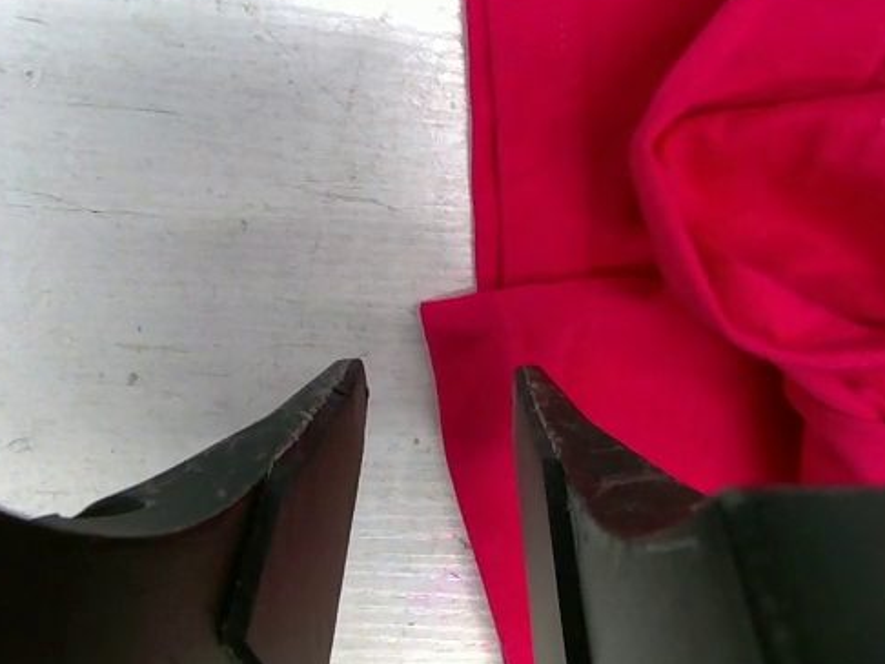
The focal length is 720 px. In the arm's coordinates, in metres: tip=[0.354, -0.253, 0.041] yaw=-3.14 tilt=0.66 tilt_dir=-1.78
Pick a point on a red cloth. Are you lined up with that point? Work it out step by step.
Red cloth: pixel (763, 75)
Going straight down, the gripper lands at: (423, 344)
Offset right in the image ≈ 0.071 m
Offset up in the image ≈ 0.063 m
Image right, in the arm's axes = (cos(yaw), sin(yaw)) = (cos(-3.14), sin(-3.14)) = (-1.000, -0.002)
Image up, in the arm's axes = (-sin(yaw), cos(yaw)) = (0.002, -1.000)
Move = offset right · image right + offset up · image up = 0.071 · (-1.000, -0.002) + 0.063 · (0.002, -1.000) = (-0.071, -0.063) m
Target = tip + move = (0.354, -0.253) + (-0.071, -0.063) = (0.283, -0.316) m
Length of the move = √((-0.071)² + (-0.063)²) = 0.095 m
Lined up (within 0.02 m)? 0.095 ≥ 0.02, so no
